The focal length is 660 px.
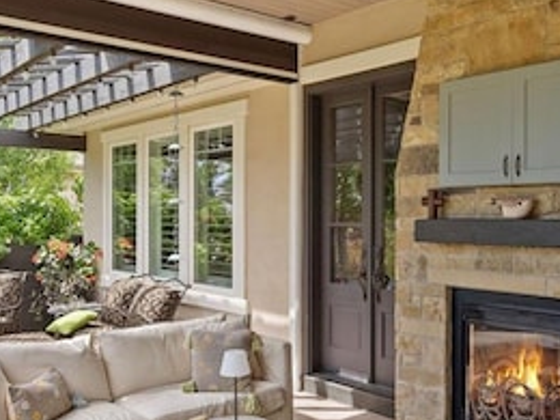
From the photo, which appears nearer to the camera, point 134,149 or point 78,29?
point 78,29

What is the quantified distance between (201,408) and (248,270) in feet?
8.55

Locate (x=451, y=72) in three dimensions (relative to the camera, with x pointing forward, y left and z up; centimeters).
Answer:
(408, -107, 85)

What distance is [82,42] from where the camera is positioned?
4.52 m

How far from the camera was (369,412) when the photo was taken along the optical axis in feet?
16.2

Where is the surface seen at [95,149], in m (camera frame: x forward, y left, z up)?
(9.64, 2.59, 0.85)

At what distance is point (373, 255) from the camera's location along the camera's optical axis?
5.07 m

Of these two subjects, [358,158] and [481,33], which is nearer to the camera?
[481,33]

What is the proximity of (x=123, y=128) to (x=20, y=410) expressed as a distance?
19.1ft

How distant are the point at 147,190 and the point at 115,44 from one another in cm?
364

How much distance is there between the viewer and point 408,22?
472cm

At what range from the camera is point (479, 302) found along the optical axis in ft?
13.1

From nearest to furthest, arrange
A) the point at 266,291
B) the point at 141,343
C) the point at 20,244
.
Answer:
the point at 141,343 → the point at 266,291 → the point at 20,244

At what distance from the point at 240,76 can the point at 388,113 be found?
1.43m

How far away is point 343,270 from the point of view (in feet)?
17.8

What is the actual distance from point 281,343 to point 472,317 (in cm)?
122

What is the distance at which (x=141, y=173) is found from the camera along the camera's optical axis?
327 inches

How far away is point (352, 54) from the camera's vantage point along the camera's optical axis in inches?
202

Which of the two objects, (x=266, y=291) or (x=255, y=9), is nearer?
(x=255, y=9)

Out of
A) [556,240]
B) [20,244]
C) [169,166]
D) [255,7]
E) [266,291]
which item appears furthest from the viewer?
[20,244]

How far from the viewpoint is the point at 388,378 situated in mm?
4991

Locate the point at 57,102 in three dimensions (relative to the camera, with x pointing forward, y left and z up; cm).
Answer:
(865, 280, 135)

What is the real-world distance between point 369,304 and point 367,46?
77.8 inches
